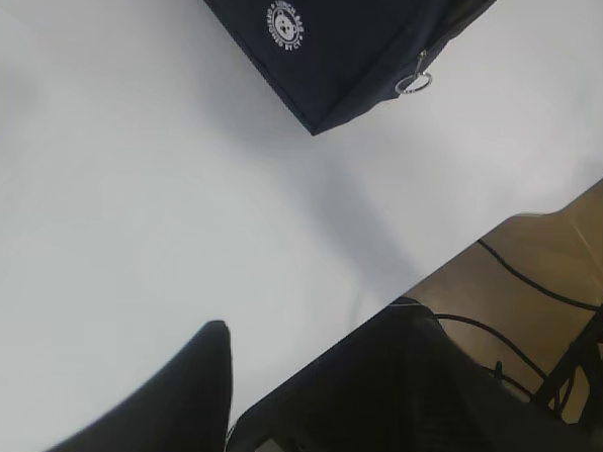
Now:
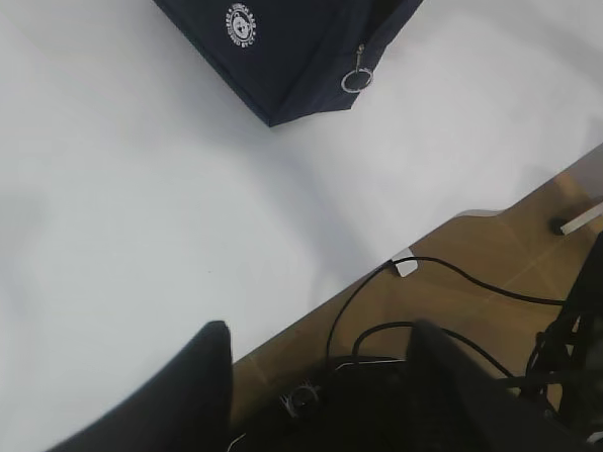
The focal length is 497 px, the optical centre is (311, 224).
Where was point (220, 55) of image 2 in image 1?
[257, 48]
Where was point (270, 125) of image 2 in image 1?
[314, 133]
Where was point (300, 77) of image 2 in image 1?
[353, 91]
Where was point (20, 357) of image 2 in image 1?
[64, 393]
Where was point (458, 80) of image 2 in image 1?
[519, 58]
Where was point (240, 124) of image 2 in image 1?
[277, 125]
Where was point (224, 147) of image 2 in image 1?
[260, 152]
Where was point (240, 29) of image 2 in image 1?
[284, 29]
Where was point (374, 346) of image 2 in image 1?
hidden
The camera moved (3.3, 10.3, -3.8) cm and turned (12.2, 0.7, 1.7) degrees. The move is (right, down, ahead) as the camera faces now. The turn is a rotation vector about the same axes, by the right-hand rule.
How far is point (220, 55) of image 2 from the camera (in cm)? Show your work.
Same point in image 1: (257, 48)
Lens distortion: small
Corrected for the turn = (257, 48) rotated by (-12.2, -0.7, -1.7) degrees = (250, 162)
Disparity in y = 162 - 55 = 107 px
Pixels from centre = 162 - 224 = -62 px
Depth = (focal length · move down - pixels from centre · move ahead) / disparity = (497 · 10.3 - (-62) · (-3.8)) / 107 = (5119.1 - 235.6) / 107 = 4883.5 / 107 = 45.6 cm
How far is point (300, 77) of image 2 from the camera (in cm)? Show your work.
Same point in image 1: (353, 91)
Lens distortion: small
Corrected for the turn = (353, 91) rotated by (-12.2, -0.7, -1.7) degrees = (343, 199)
Disparity in y = 199 - 77 = 122 px
Pixels from centre = 199 - 224 = -25 px
Depth = (focal length · move down - pixels from centre · move ahead) / disparity = (497 · 10.3 - (-25) · (-3.8)) / 122 = (5119.1 - 95) / 122 = 5024.1 / 122 = 41.2 cm
